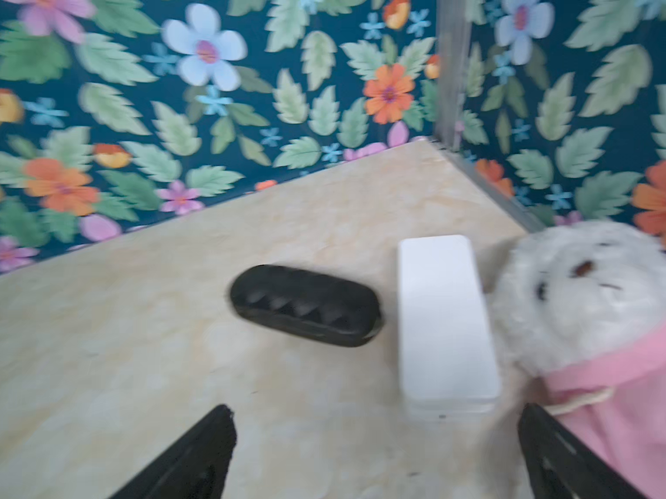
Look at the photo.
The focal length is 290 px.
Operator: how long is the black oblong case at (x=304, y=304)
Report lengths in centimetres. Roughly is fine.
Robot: about 16 centimetres
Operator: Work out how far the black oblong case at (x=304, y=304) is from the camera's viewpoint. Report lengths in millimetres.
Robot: about 270 millimetres
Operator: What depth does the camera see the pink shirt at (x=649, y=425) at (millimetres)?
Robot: about 160 millimetres
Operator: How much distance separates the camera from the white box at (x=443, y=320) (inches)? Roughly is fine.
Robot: about 9 inches
